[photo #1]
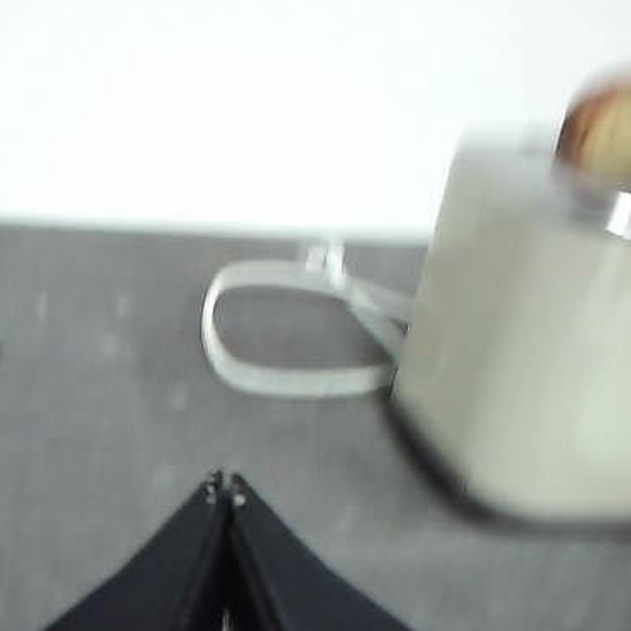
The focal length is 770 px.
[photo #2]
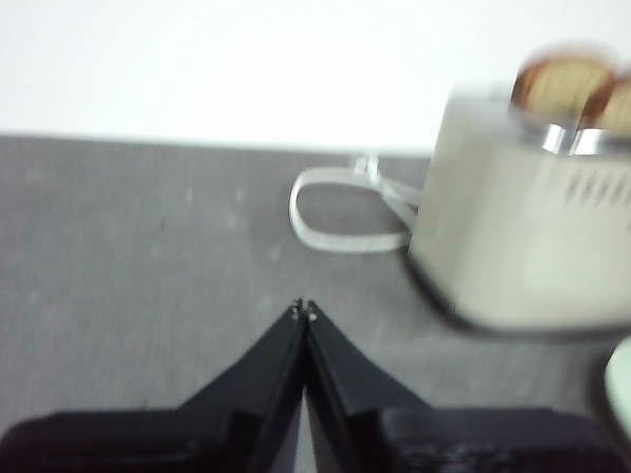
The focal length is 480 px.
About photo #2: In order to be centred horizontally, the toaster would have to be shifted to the left.
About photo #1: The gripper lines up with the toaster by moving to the right.
